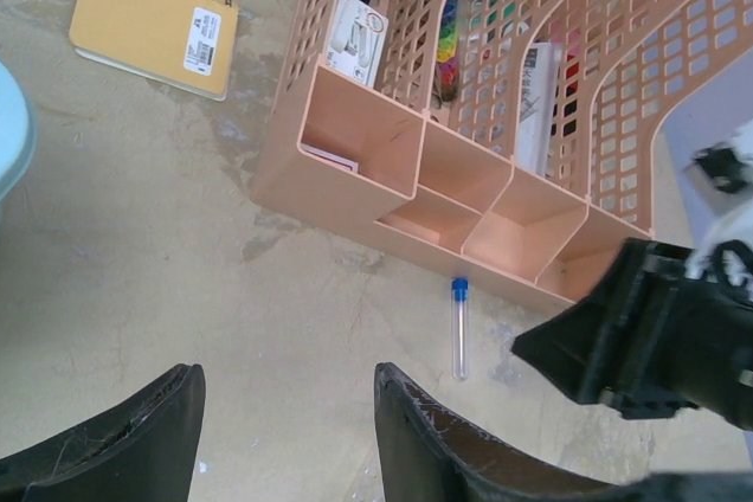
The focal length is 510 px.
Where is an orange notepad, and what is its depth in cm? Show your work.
Pixel: (158, 38)
Edge pixels: (72, 24), (233, 52)
Apparent size = √((233 − 72)² + (52 − 24)²) = 163 px
True size ≈ 10.8 cm
Distance = focal length × true size ÷ apparent size = 510 × 10.8 ÷ 163 = 33.8 cm
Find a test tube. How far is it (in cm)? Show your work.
Pixel: (458, 281)
Edge pixels: (460, 278), (460, 380)
Apparent size = 380 − 278 = 102 px
True size ≈ 8.5 cm
Distance = focal length × true size ÷ apparent size = 510 × 8.5 ÷ 102 = 42.5 cm
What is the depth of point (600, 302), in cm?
29.6
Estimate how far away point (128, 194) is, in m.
0.333
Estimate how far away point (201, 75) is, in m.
0.362
